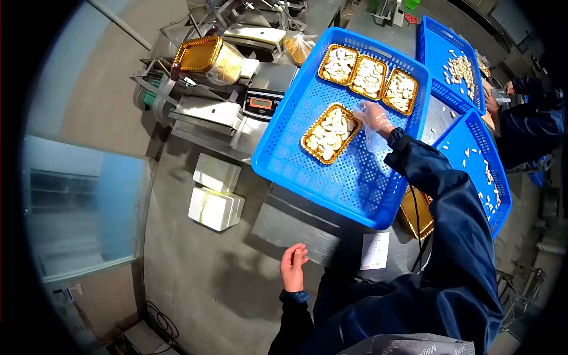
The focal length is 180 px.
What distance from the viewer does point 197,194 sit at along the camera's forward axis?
1.133 metres

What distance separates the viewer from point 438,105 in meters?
0.609

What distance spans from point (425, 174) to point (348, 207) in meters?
0.268

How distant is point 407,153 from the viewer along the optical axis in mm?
339

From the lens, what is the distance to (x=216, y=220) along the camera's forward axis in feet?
3.520

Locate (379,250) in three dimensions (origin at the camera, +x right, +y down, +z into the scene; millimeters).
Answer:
(312, 278, 604)

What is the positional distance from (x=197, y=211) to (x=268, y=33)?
1126 mm

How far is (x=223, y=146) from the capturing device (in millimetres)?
750

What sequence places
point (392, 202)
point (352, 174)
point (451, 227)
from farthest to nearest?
point (352, 174) → point (392, 202) → point (451, 227)

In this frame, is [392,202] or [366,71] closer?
[392,202]

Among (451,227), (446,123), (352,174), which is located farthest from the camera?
(446,123)

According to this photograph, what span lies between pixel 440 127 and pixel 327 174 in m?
0.593

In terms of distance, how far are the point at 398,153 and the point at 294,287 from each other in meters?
0.391

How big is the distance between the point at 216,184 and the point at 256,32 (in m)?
1.024

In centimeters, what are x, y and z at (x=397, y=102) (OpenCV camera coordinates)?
(35.1, -26.2, 52.8)

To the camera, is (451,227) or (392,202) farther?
(392,202)

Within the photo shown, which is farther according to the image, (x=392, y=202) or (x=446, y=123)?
(x=446, y=123)

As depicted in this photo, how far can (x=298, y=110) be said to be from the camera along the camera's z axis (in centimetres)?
57.3

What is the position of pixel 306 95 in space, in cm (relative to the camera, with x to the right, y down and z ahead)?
(3.1, -27.6, 57.2)

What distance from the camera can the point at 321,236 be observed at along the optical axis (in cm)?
62.5

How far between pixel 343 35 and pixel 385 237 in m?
0.774

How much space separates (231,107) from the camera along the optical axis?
1.813 ft

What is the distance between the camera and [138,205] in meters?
1.492
